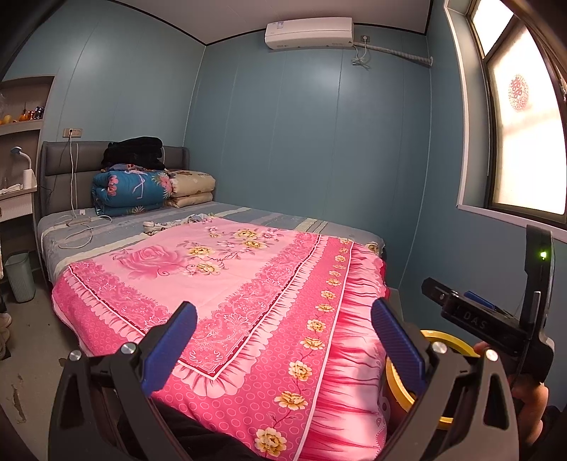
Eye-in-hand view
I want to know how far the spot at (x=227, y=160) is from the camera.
Around 2.21 metres.
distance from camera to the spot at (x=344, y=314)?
It's roughly 0.60 metres from the lens.
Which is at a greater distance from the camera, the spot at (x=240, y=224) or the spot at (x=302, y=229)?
The spot at (x=302, y=229) is deeper.
